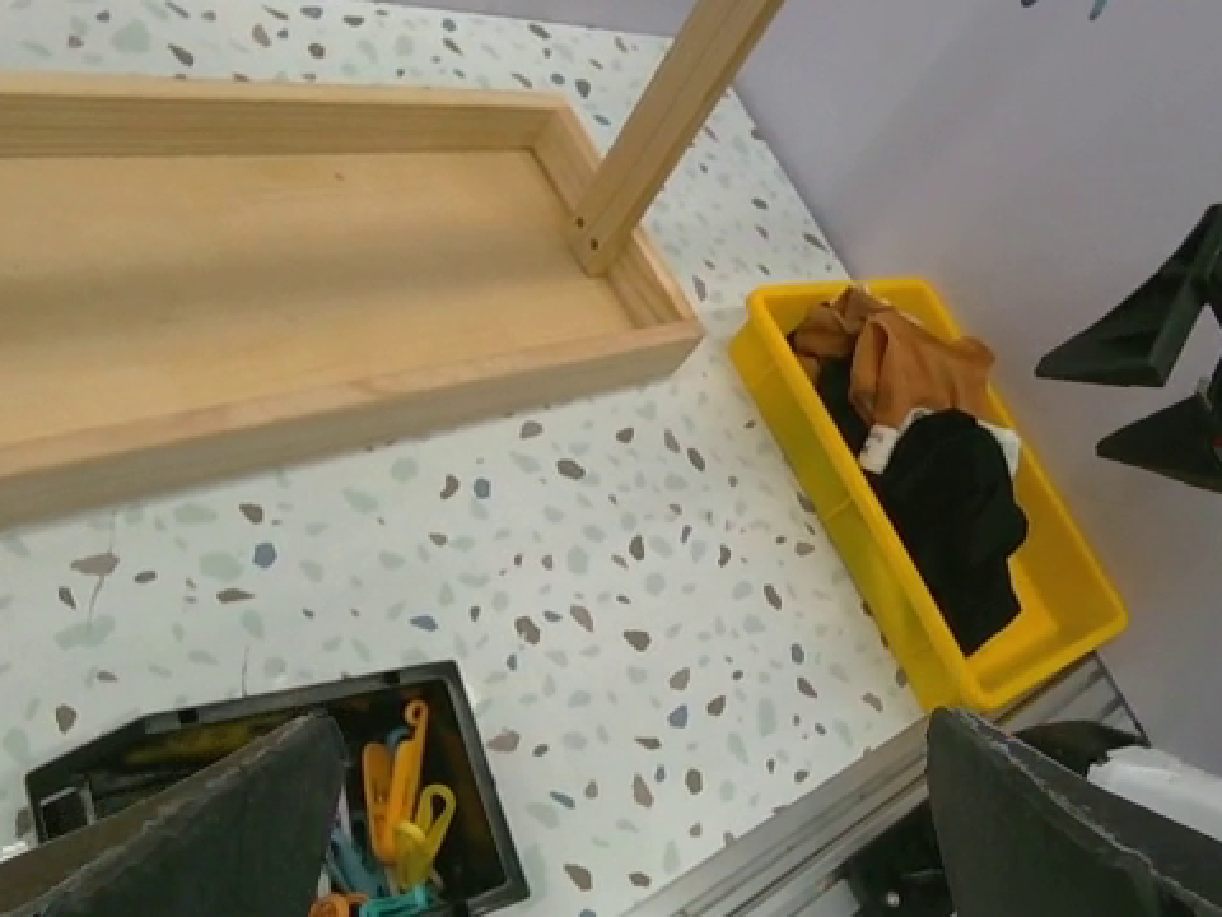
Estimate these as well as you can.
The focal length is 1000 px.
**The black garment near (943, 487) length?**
176 mm

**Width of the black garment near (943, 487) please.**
93 mm

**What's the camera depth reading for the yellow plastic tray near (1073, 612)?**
905 mm

